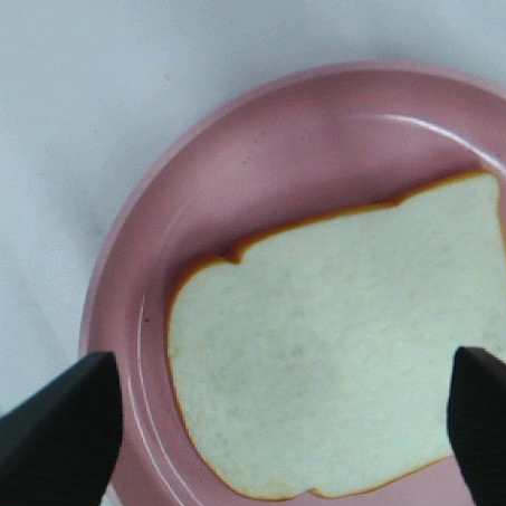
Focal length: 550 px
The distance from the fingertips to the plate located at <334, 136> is 11.5 cm.
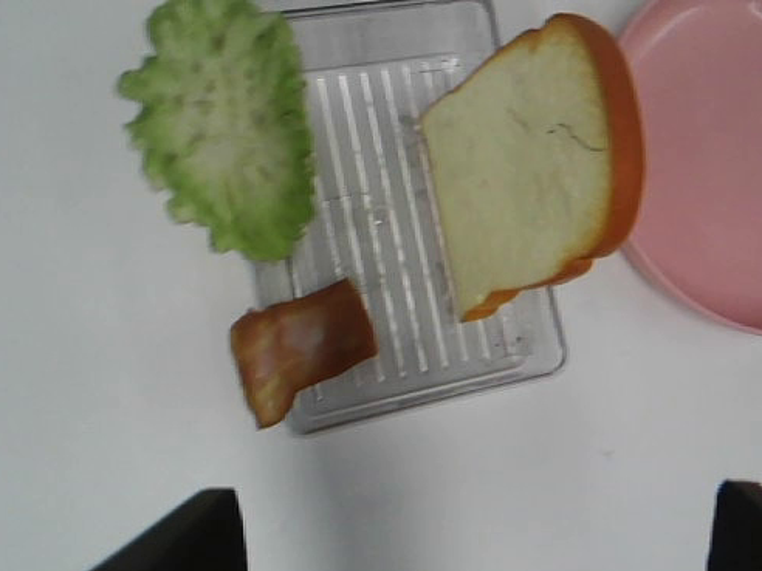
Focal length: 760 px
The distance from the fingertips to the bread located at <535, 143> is 22.7 cm.
